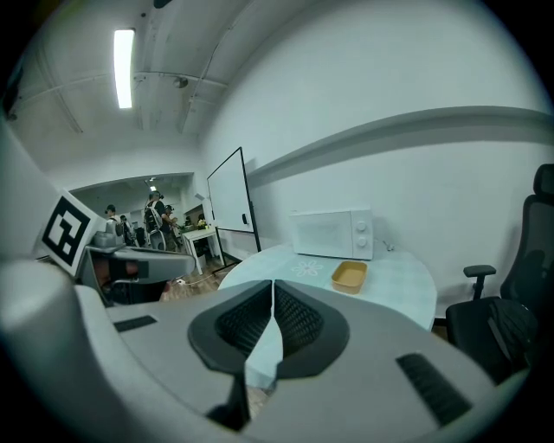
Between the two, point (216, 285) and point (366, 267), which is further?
point (216, 285)

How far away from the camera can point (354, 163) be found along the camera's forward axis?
804 millimetres

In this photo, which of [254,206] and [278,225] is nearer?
[278,225]

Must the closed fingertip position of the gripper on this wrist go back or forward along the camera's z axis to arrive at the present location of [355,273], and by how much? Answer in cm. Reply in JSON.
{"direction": "forward", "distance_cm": 37.6}

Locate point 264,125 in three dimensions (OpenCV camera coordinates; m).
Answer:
(-0.123, -0.907, 1.107)

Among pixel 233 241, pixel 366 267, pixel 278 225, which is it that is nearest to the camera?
pixel 366 267

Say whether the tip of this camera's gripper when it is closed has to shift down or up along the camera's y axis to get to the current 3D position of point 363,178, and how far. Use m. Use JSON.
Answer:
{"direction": "up", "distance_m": 0.334}

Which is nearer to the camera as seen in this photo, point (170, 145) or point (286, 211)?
point (286, 211)

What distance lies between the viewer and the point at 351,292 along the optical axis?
38.4cm

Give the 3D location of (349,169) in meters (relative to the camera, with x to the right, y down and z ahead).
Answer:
(0.517, -0.362, 0.837)

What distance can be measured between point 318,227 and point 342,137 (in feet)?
2.153

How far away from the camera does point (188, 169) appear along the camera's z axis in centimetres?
245.8

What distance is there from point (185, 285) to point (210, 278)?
46.1cm

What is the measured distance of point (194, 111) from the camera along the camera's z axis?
1.776m

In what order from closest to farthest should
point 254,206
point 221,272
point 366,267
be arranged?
point 366,267
point 254,206
point 221,272

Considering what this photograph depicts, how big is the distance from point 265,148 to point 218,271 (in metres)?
2.112

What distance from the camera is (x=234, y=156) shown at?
1.300m

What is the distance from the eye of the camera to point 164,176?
221.2cm

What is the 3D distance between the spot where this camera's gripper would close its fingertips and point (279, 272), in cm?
56.8

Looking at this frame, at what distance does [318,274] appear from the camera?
55.2 centimetres

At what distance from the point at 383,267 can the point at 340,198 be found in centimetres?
59.9

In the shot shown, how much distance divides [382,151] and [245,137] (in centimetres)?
135.1

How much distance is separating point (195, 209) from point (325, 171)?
419.8cm

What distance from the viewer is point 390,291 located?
1.077 feet

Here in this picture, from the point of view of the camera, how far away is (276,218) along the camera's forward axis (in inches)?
58.23

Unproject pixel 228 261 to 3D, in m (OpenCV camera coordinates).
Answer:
(-0.974, 0.854, 2.487)

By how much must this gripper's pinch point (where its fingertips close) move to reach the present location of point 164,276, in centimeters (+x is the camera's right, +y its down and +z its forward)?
(-13.0, 1.6, 1.5)
